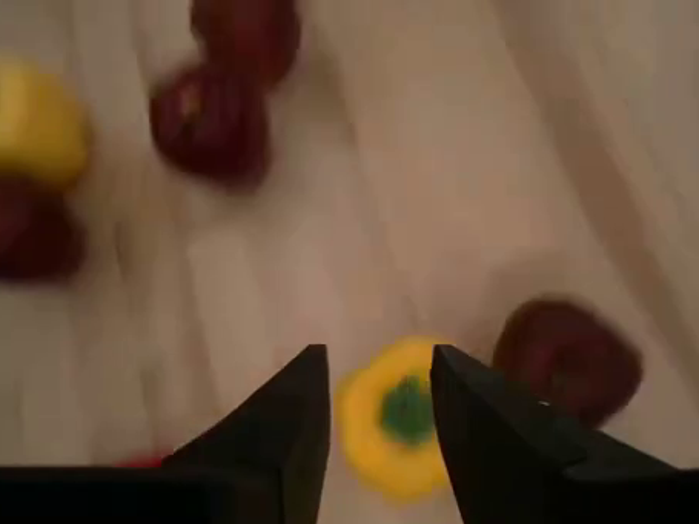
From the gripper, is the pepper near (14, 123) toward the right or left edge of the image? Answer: Left
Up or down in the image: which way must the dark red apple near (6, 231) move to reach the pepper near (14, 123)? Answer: Up
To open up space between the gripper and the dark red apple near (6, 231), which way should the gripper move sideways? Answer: Right
